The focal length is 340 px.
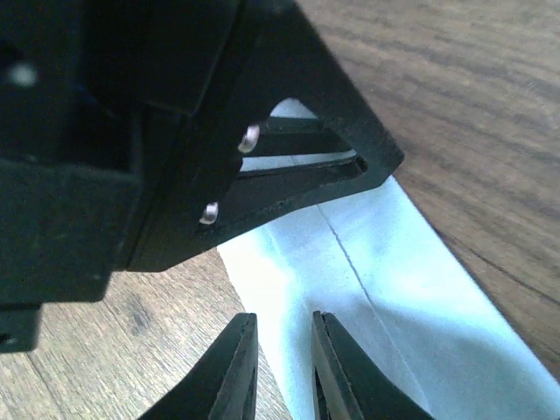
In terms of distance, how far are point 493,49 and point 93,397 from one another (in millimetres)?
198

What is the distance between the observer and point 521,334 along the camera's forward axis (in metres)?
0.093

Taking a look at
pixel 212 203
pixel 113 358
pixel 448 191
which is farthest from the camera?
pixel 113 358

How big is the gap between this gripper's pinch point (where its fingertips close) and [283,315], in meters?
0.021

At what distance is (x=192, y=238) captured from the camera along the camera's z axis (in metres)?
0.077

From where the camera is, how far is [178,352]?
12.5 centimetres

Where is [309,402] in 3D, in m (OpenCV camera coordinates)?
(0.010, 0.059, 0.104)

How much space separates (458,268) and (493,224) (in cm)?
1.8

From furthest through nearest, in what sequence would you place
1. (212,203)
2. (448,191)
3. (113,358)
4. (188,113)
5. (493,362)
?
(113,358) > (448,191) > (493,362) > (212,203) > (188,113)

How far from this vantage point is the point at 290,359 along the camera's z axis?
0.111 m

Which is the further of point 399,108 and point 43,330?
point 43,330

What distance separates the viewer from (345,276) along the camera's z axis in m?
0.113

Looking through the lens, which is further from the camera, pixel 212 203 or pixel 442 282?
pixel 442 282

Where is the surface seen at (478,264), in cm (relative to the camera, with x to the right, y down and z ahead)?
(6.0, 1.7, 10.2)

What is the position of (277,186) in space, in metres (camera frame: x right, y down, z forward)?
(0.000, -0.006, 0.093)

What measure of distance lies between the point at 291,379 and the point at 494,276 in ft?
0.227

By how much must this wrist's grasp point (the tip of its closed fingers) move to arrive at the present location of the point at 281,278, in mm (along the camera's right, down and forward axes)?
(-1, -10, 25)

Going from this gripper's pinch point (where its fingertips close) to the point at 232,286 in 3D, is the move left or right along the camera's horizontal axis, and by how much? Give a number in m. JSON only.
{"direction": "left", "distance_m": 0.019}

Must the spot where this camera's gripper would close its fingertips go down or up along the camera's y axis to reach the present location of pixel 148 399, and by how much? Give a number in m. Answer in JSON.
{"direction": "down", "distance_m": 0.034}

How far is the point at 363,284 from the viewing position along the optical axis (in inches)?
4.33

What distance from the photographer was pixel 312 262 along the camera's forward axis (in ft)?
0.388

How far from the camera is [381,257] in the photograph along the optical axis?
0.362ft

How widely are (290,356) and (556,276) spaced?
3.21 inches

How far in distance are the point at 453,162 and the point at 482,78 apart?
34 millimetres

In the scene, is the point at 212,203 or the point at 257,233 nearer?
the point at 212,203

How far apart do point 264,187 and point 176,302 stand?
68 millimetres

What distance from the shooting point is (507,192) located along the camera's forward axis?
106mm
